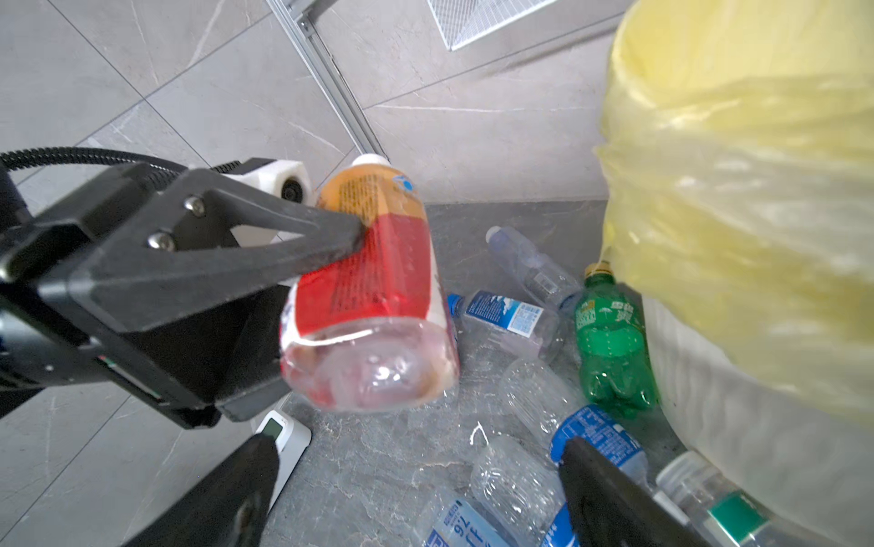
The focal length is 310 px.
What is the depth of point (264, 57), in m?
0.54
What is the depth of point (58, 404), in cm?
40.8
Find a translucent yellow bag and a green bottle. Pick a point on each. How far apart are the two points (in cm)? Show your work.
Translucent yellow bag: at (735, 154), depth ≈ 7.6 cm
Green bottle: at (617, 380), depth ≈ 27.8 cm
Difference in the image plane ≈ 15.7 cm
Depth difference = 27.8 - 7.6 = 20.2 cm
Straight-line distance = √(difference in the image plane² + depth difference²) = √(15.7² + 20.2²) = 25.6 cm
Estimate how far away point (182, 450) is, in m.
0.52
